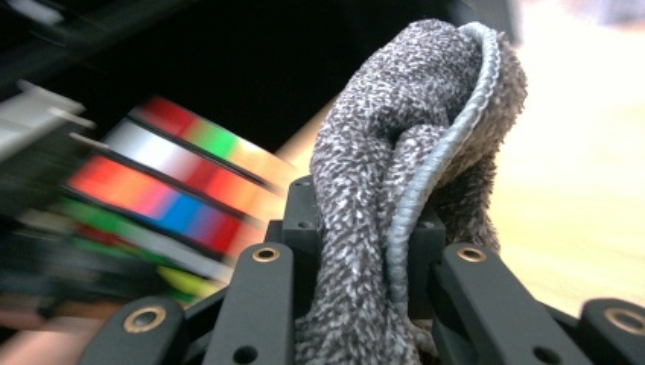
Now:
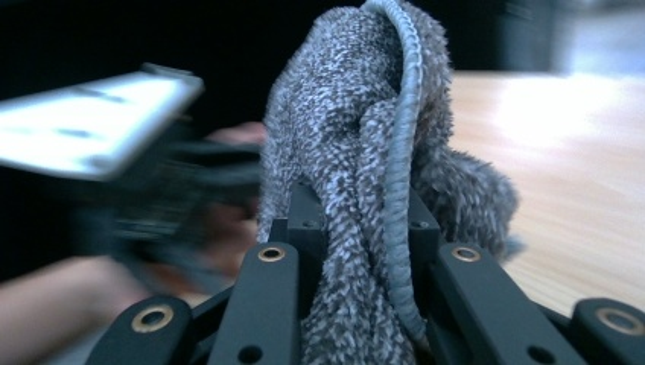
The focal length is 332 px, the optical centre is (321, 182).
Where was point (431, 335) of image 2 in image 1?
on the gripper
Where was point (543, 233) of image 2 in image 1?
[502, 210]
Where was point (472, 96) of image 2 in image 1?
hidden
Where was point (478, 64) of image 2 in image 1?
hidden
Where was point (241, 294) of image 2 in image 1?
on the gripper
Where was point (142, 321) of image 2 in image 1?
on the gripper
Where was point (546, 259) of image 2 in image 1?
[506, 233]
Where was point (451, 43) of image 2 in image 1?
hidden
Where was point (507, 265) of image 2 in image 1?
hidden
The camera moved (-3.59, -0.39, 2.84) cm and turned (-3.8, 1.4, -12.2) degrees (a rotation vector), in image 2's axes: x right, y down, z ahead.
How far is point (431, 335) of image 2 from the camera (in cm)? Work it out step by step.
Same point in image 1: it moves with the camera, so can't triangulate
Depth ≈ 6.8 cm
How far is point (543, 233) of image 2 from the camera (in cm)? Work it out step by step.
Same point in image 1: (502, 210)
Lens distortion: small
Corrected for the turn = (502, 210) rotated by (3.8, -1.4, 12.2) degrees = (483, 224)
Parallax in x = 483 − 543 = -60 px
Pixels from centre = 483 − 321 = 162 px
Depth = (focal length × move right − pixels from centre × move ahead) ÷ parallax = (332 × (-3.59) − 162 × 2.84) ÷ (-60) = (-1191.88 − 460.08) ÷ (-60) = -1651.96 ÷ (-60) = 27.5 cm
